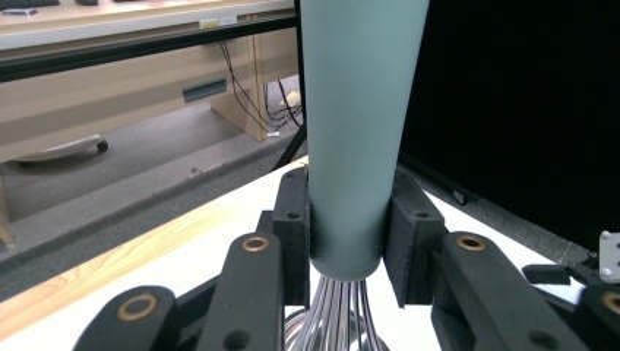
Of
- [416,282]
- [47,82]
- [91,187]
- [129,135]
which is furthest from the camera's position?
[129,135]

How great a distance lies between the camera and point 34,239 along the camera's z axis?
1.264 metres

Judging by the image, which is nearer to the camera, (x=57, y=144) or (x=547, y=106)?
(x=547, y=106)

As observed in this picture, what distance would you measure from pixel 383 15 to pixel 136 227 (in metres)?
1.486

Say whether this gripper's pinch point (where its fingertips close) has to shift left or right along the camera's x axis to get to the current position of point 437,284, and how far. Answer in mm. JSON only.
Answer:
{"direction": "right", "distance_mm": 20}

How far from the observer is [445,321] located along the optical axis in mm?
70

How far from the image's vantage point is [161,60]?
130.7 centimetres

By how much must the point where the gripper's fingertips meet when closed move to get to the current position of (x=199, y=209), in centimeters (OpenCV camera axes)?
(-19.4, 4.9, 41.4)

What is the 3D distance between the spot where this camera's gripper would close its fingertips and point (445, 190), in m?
1.614

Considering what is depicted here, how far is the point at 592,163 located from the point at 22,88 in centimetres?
186.3

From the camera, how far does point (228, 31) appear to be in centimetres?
111.4

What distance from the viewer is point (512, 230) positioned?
137.5 cm

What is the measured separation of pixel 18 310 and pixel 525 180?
4.481ft

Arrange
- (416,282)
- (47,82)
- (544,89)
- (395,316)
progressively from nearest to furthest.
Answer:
(416,282) → (395,316) → (544,89) → (47,82)

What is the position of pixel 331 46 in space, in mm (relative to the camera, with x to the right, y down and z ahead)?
(4, -27, 66)

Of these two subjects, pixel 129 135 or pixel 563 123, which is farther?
pixel 129 135

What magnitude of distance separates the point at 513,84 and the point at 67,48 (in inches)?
57.66

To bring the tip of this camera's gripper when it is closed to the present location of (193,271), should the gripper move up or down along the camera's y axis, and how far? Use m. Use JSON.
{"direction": "down", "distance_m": 0.117}

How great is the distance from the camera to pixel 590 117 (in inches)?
36.16

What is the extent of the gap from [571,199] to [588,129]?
0.254 metres

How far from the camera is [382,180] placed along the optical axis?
0.084m

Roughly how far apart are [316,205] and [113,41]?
1.325 m

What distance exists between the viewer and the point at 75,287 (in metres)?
0.413

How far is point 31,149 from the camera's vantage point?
3.824 feet

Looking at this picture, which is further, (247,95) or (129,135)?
(129,135)

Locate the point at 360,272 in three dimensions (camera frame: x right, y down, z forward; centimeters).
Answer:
(1.5, 2.9, 9.6)

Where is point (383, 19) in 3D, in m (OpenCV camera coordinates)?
(0.014, -0.030, 0.062)
